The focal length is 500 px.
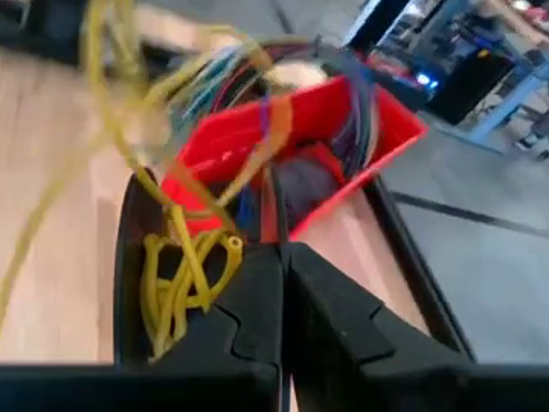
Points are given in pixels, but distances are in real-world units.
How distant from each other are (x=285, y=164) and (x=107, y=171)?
161mm

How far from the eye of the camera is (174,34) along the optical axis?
2.027 feet

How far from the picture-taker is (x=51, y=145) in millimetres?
402

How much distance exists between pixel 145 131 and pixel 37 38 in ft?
0.47

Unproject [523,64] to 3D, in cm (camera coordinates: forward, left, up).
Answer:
(321.2, -157.7, 90.4)

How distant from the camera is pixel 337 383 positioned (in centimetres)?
6.8

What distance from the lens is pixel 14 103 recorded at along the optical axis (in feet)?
1.36

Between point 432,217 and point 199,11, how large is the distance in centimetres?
170.4

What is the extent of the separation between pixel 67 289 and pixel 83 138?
0.16m

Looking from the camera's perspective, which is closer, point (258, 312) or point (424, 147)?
point (258, 312)

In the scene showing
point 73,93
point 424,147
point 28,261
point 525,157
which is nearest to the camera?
point 28,261

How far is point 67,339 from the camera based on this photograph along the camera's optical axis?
11.92 inches

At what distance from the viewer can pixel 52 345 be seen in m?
0.29

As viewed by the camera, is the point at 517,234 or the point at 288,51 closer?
the point at 288,51

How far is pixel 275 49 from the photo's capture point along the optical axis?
1.782 feet

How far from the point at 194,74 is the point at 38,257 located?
0.28m

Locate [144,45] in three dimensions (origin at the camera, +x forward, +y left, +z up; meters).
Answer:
(0.555, 0.154, 0.189)

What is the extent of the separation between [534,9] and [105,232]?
3.62m

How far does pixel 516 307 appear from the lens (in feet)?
7.73

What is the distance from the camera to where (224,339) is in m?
0.06

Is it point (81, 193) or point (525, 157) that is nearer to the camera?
point (81, 193)

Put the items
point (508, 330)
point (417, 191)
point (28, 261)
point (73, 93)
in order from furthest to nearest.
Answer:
point (417, 191) → point (508, 330) → point (73, 93) → point (28, 261)

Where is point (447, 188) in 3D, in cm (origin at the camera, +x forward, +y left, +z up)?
(284.7, -96.3, 10.3)
